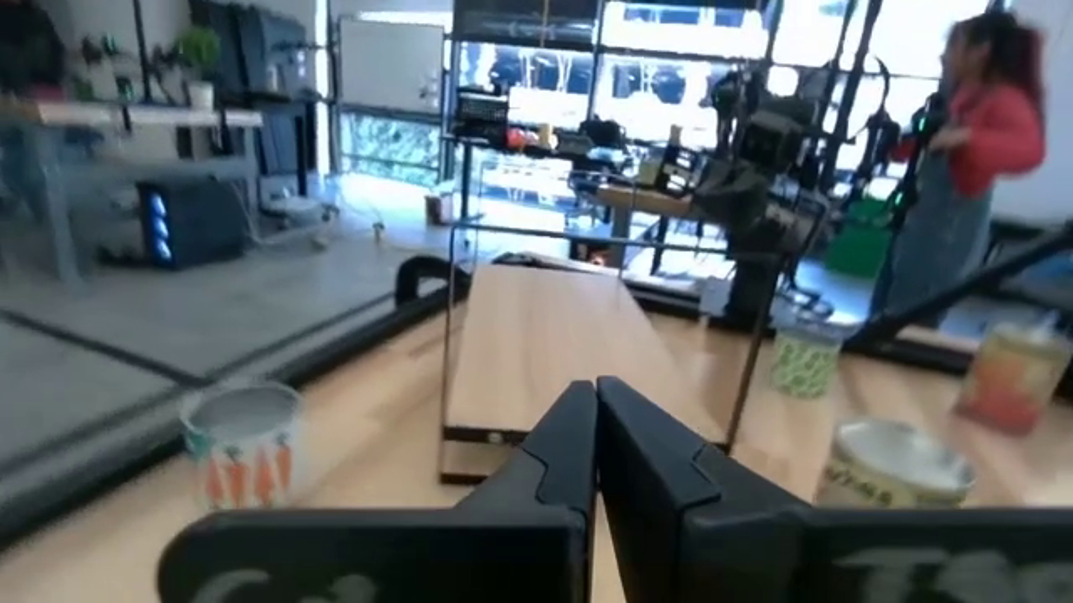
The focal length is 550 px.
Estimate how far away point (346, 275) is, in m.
3.17
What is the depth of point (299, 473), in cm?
33.1
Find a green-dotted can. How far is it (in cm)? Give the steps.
Pixel: (810, 337)
Edge pixels: (776, 350), (838, 364)
Apparent span = sqrt((838 - 776)^2 + (364 - 350)^2) = 64 px
Real span ≈ 6.2 cm
Depth = focal length * real span / apparent span = 550 * 6.2 / 64 = 53.3 cm
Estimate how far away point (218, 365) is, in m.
2.07
